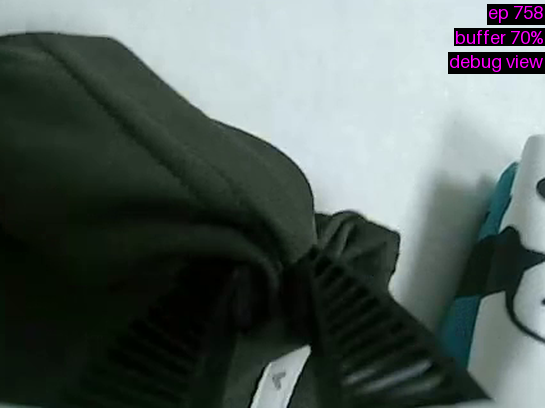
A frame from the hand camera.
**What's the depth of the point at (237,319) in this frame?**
122 millimeters

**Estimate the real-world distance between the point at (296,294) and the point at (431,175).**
99 millimeters

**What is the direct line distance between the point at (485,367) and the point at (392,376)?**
85 millimeters

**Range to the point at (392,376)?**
91 millimeters

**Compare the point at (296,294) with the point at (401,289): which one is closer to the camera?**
the point at (296,294)

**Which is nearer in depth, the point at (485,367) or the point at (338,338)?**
the point at (338,338)

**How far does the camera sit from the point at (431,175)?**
205 millimeters

